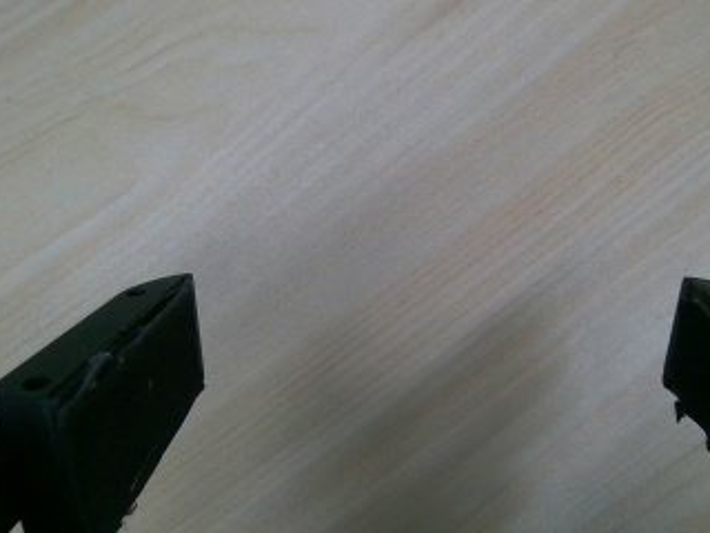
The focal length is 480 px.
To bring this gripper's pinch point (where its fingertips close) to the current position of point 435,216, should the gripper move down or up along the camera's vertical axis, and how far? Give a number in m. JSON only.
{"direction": "up", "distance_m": 0.022}

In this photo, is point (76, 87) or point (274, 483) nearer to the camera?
point (274, 483)

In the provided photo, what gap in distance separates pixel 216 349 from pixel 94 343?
0.227 ft

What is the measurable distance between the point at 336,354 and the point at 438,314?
1.19 inches

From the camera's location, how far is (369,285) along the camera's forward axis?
0.443 ft

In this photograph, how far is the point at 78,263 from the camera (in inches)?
5.61

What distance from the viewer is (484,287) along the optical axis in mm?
132

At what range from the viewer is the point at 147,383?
7.4 cm

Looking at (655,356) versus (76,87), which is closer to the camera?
(655,356)

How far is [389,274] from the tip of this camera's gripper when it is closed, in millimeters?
24

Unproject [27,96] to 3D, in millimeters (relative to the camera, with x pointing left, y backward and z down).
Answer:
(98, -152, -51)

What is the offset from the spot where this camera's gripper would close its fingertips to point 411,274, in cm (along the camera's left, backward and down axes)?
(0.2, -2.2, -0.5)

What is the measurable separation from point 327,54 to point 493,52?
0.165ft

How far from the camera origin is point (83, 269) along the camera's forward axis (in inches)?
5.60

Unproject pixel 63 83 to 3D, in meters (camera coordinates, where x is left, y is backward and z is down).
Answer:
(0.088, -0.151, -0.055)

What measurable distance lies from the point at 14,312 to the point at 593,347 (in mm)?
162

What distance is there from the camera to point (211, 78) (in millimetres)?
148

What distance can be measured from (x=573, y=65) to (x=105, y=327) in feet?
0.460

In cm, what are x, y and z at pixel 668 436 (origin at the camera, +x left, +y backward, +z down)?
(-8.4, -12.2, 4.5)

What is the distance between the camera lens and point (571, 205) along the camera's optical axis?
13.4 cm

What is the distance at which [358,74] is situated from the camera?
0.474ft

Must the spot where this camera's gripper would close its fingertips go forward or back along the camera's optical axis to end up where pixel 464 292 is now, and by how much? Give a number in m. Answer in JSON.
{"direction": "forward", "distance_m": 0.020}

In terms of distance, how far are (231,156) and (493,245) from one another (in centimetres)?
8.0

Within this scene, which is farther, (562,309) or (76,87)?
(76,87)

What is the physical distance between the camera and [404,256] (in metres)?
0.135
